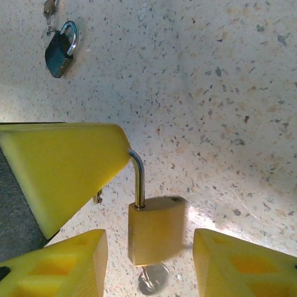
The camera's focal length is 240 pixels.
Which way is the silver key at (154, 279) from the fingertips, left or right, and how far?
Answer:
right: 0.5 centimeters
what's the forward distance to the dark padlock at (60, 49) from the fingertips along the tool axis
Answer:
16.2 centimeters
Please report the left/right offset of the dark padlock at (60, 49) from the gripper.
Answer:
left: 7.8 centimeters
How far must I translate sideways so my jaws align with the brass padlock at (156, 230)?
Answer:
right: 0.3 centimeters
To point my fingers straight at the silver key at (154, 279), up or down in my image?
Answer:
down
